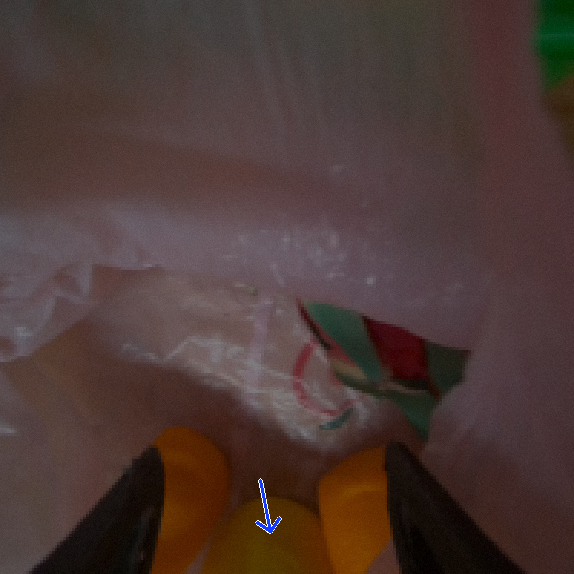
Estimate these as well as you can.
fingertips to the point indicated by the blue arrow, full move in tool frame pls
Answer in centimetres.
The three-part move needed to put the fingertips on the point indicated by the blue arrow is 0.1 cm left, 8.4 cm down and 2.5 cm forward.
